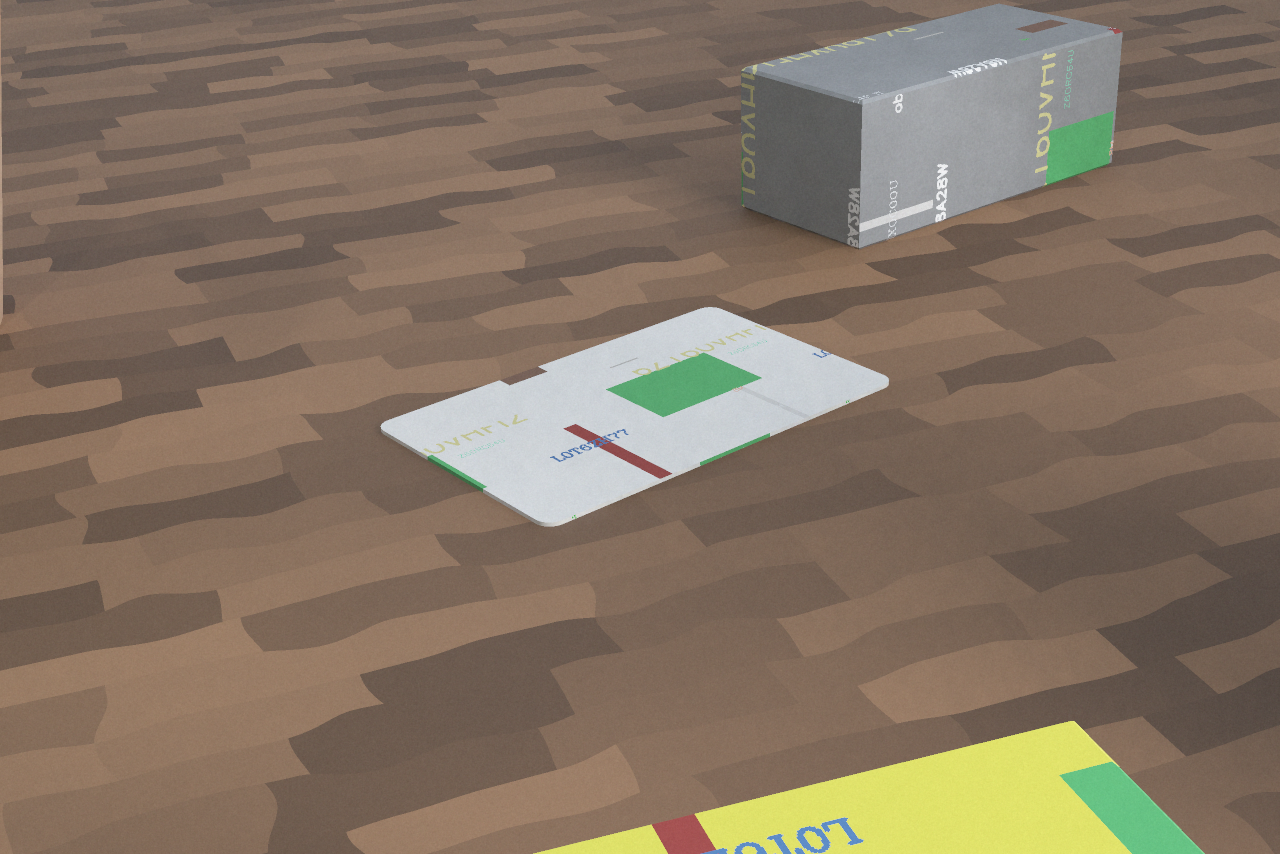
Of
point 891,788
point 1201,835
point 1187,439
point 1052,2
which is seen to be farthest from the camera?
point 1052,2

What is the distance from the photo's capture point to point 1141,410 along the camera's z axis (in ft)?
1.140

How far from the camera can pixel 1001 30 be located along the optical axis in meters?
0.465

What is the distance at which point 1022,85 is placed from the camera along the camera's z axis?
445 millimetres

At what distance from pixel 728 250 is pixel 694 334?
0.052 meters

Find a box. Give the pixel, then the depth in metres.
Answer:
(927,121), 0.428 metres

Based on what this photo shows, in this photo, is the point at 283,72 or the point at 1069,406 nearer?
the point at 1069,406

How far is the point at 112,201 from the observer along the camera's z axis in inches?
18.74

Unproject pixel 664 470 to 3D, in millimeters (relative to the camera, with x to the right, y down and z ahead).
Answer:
(4, 8, 329)

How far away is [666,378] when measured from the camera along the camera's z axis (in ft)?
1.197

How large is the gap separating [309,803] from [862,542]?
105 mm

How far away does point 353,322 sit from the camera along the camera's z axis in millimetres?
398

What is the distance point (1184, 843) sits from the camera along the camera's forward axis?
0.143 m

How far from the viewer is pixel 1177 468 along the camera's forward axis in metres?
0.326

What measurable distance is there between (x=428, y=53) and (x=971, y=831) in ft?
1.614

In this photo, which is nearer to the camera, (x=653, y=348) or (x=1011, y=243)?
(x=653, y=348)

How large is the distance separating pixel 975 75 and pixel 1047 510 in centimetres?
15.4

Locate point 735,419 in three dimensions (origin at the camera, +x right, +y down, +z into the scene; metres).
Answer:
(0.018, -0.001, 0.347)
